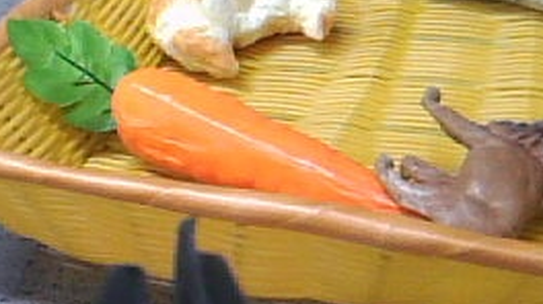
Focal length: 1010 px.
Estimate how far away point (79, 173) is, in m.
0.339
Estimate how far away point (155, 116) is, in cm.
41.4
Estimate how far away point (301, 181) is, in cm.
38.1
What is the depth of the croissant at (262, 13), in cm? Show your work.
True span ≈ 9.4 cm
Endpoints: (151, 0), (331, 21)
Apparent span = √((331 - 151)² + (21 - 0)²) = 181 px
Distance = focal length × true span / apparent span = 1010 × 9.4 / 181 = 52.5 cm
